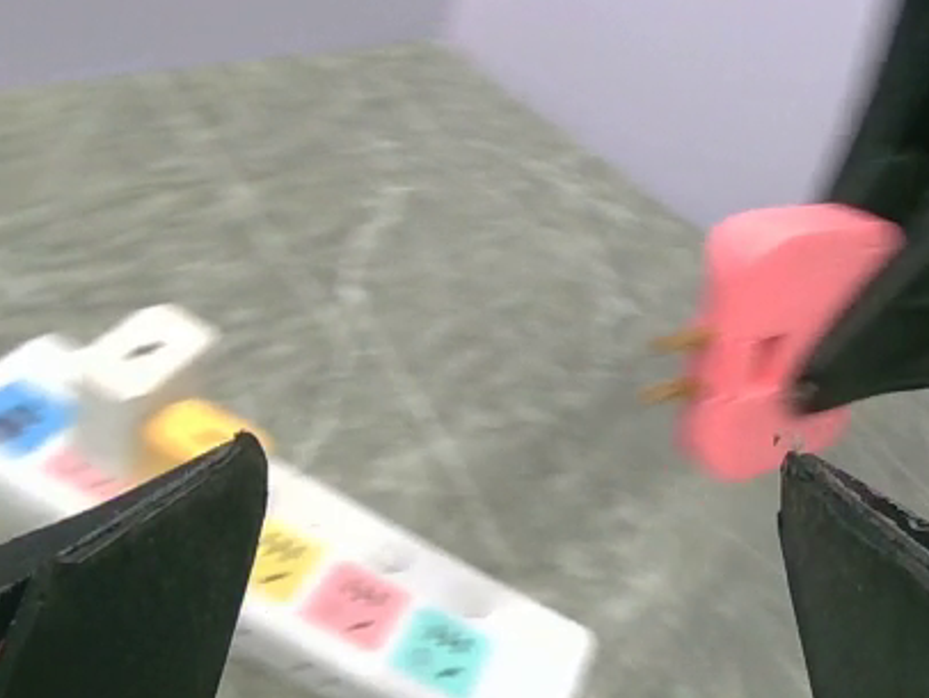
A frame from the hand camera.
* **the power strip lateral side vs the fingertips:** left
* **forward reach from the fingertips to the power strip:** 0.075 m
